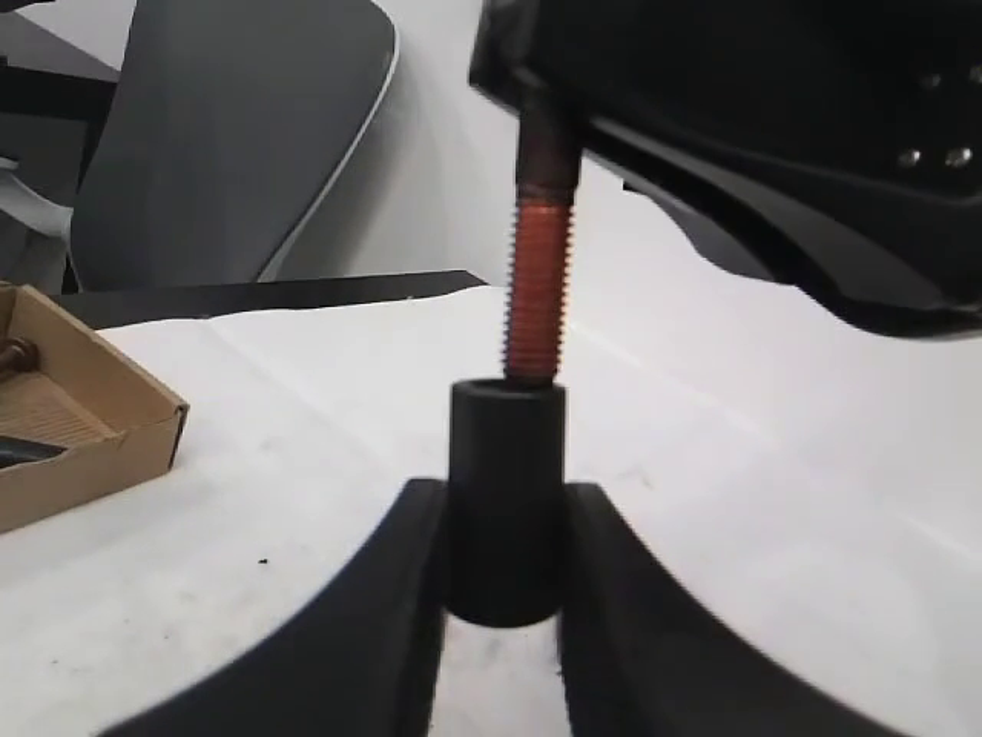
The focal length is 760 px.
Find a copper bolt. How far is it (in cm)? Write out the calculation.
Position in the image: (547, 172)
Edge pixels: (528, 385), (554, 103)
Size in pixels = sqrt((554 - 528)**2 + (385 - 103)**2) = 283 px
True size ~ 4.1 cm
Distance = focal length * true size / size in pixels = 760 * 4.1 / 283 = 11.0 cm
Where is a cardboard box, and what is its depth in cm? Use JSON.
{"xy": [89, 403], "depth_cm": 42.6}
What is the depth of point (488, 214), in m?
0.885
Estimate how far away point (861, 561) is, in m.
0.544
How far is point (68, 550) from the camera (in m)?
0.333
